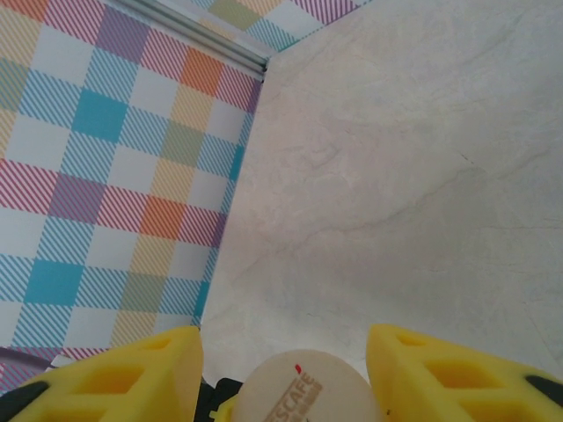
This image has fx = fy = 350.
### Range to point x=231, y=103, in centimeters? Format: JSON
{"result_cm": 84.3}

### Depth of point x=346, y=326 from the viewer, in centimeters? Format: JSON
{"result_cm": 41.2}

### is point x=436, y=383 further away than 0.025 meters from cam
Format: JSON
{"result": true}

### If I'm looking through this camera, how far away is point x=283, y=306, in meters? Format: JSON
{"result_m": 0.524}

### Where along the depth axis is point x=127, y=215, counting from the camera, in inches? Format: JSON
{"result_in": 29.2}

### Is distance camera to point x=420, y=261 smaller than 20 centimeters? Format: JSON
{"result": false}

